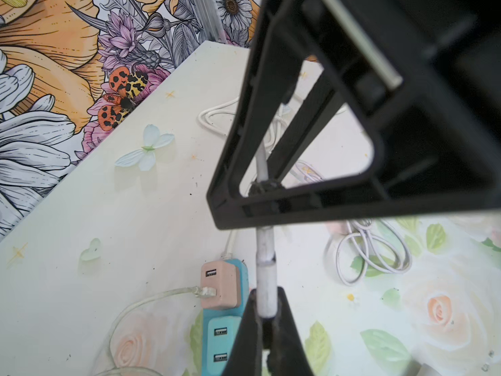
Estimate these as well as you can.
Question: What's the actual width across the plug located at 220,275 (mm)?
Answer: roughly 43 mm

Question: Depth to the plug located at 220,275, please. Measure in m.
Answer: roughly 0.233 m

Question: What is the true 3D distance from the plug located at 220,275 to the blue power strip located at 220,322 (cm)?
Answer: roughly 3.9 cm

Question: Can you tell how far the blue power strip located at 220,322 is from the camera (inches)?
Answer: roughly 8.5 in

